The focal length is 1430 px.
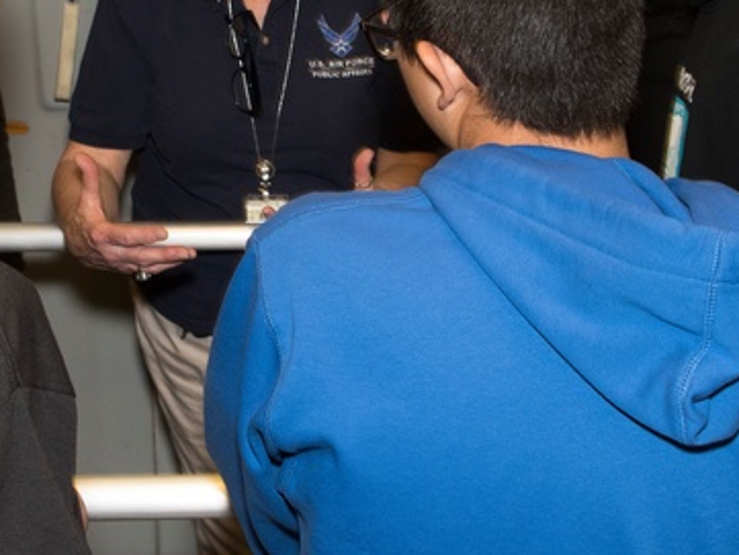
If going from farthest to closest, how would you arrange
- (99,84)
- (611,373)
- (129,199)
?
(129,199) → (99,84) → (611,373)

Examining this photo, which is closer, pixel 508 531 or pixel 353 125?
pixel 508 531

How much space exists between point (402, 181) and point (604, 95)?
115 cm

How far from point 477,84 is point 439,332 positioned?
29 cm

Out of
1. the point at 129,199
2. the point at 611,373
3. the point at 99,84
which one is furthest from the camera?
the point at 129,199

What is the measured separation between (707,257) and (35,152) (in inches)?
96.2

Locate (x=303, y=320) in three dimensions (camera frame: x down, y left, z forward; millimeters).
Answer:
(36, 56, 1221)

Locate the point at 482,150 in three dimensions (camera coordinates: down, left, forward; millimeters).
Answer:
(-114, -99, 1286)

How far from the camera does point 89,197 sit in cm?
251

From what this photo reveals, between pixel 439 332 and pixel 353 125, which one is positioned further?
pixel 353 125

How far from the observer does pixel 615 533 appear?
1.25 m

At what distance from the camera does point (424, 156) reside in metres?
2.56

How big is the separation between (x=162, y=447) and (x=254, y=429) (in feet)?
7.82

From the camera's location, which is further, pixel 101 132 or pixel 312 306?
pixel 101 132

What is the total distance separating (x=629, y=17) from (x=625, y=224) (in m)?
0.29

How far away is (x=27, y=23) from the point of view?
319cm

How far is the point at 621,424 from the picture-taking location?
123 cm

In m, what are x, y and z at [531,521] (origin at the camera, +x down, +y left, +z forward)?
(0.20, -0.13, 1.24)

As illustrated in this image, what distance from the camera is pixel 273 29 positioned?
2589 millimetres

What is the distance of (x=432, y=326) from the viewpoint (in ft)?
3.99

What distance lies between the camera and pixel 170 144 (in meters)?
2.64

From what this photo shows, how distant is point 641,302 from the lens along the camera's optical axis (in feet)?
3.87

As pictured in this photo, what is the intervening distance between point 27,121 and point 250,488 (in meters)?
2.07
